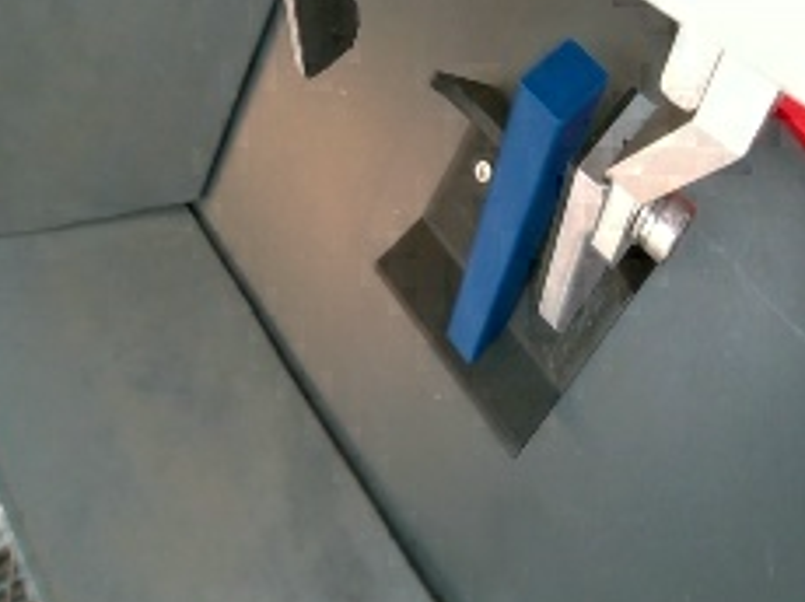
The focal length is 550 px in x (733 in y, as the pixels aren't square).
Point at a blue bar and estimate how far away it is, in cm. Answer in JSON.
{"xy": [547, 124], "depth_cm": 19.6}
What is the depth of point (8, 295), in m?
0.449
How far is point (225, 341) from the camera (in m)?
0.436
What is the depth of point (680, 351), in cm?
28.8
